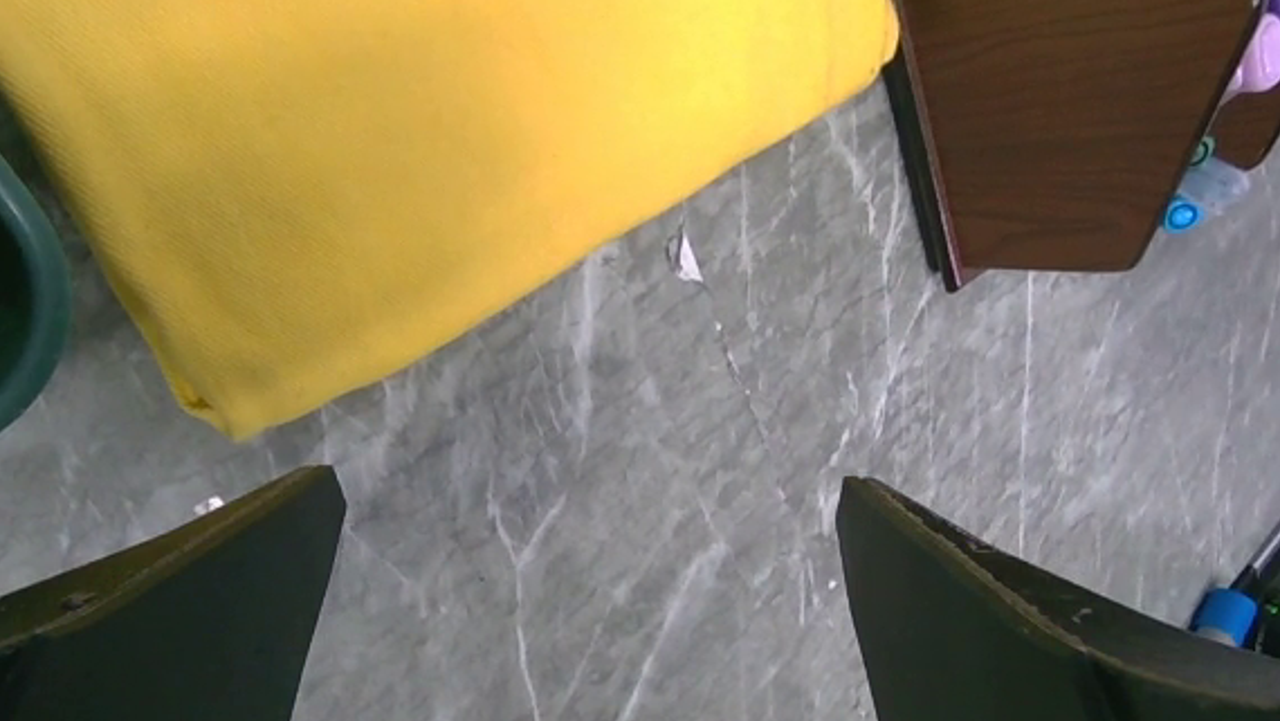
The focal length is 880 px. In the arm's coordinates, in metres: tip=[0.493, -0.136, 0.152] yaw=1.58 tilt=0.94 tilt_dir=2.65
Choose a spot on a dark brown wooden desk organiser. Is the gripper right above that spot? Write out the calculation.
Dark brown wooden desk organiser: pixel (1081, 10)
Going straight down, the gripper lands at: (360, 408)
Gap right in the picture: about 0.214 m
Gap up in the picture: about 0.130 m
Picture right, in the arm's axes = (cos(yaw), sin(yaw)) = (cos(1.58), sin(1.58)) = (-0.009, 1.000)
Picture up, in the arm's axes = (-sin(yaw), cos(yaw)) = (-1.000, -0.009)
Move = gap right * picture right + gap up * picture up = 0.214 * (-0.009, 1.000) + 0.130 * (-1.000, -0.009) = (-0.132, 0.213) m
Goal = tip + move = (0.493, -0.136) + (-0.132, 0.213) = (0.361, 0.077) m
Length of the move = sqrt((-0.132)^2 + 0.213^2) = 0.251 m
Lined up (within 0.02 m)? 0.251 >= 0.02, so no
